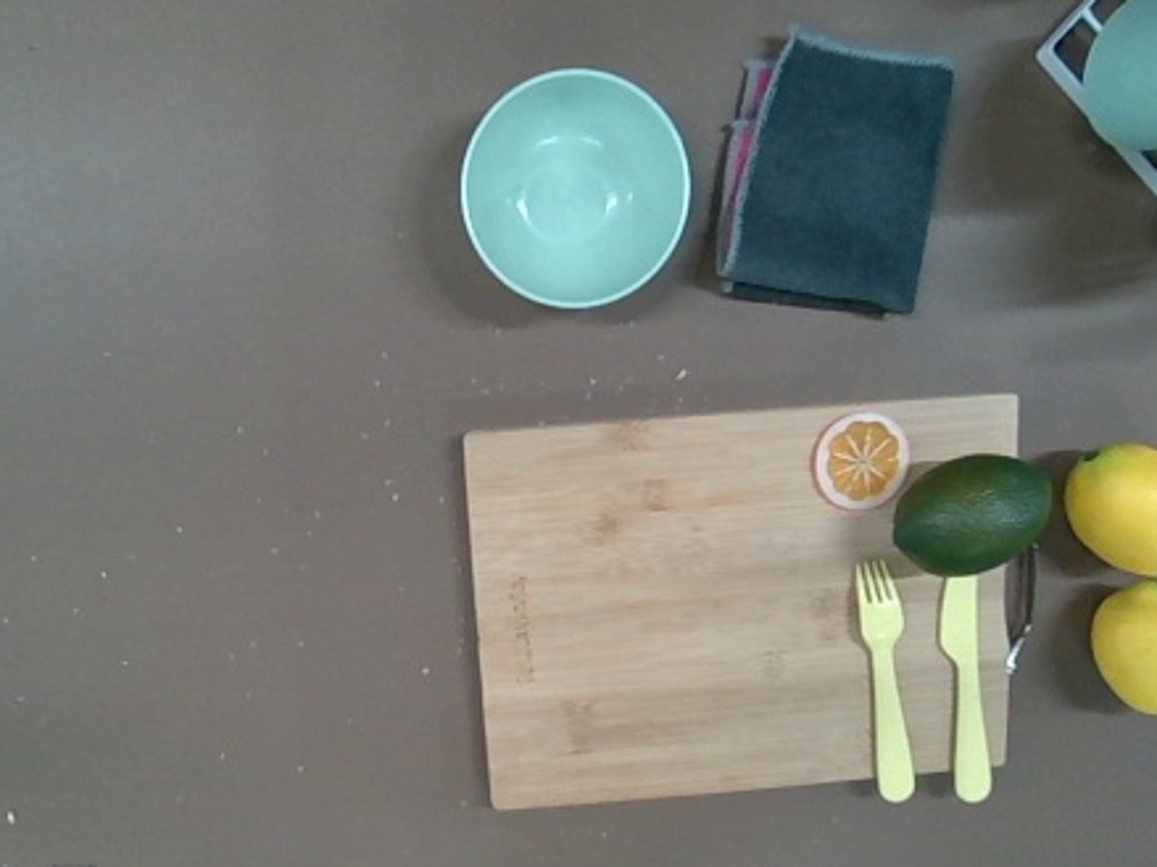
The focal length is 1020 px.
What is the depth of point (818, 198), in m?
0.568
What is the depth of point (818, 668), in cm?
62.7
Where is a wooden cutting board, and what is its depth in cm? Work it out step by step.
Pixel: (683, 607)
Edges: (738, 411), (765, 787)
Apparent size = √((765 − 738)² + (787 − 411)²) = 377 px
Real size ≈ 23.8 cm
Distance from the camera = focal length × real size / apparent size = 1020 × 23.8 / 377 = 64.4 cm
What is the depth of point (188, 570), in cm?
62.0
